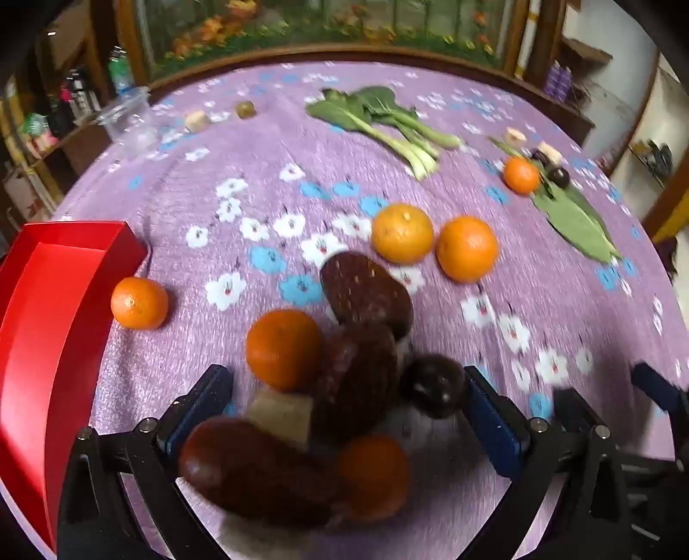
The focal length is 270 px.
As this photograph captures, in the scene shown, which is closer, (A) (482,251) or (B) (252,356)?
(B) (252,356)

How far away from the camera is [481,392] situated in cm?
8.3

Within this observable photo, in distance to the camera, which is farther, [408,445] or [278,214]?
[278,214]

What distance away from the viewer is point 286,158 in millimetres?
187

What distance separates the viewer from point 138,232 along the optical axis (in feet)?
0.49

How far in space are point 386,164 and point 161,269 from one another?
0.17 metres

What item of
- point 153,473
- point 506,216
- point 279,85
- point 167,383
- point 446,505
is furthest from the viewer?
point 279,85

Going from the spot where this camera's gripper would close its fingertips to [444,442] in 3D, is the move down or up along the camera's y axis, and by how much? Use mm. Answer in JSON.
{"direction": "down", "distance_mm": 31}

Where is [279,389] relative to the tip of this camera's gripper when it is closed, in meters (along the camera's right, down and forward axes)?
(-0.023, 0.001, -0.041)

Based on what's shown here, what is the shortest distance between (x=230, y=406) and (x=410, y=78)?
0.52m

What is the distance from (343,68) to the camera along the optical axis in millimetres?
356

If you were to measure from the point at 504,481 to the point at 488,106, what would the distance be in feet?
1.61

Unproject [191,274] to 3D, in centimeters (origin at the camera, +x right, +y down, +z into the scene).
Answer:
(-8.7, -0.9, 13.3)

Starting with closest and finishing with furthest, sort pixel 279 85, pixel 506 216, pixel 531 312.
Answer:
pixel 531 312, pixel 506 216, pixel 279 85

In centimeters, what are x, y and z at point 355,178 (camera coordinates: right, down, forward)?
(0.9, -7.9, 17.5)

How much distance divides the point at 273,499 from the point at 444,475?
2.99 inches

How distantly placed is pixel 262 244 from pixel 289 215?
0.083 feet

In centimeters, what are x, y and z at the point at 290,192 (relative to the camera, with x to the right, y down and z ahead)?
(-3.5, -6.5, 16.4)

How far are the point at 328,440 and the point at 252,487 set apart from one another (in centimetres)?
4.8

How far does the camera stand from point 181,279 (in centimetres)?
13.2

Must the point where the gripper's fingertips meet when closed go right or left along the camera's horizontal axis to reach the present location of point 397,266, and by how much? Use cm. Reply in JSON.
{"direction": "right", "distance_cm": 2.9}

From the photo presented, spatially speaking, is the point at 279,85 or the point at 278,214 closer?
the point at 278,214

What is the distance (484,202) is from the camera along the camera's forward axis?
0.559ft

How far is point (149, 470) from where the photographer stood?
0.138 ft

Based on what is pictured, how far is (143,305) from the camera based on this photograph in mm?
100

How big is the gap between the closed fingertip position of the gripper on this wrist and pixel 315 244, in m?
0.06

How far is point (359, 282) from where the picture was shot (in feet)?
0.34
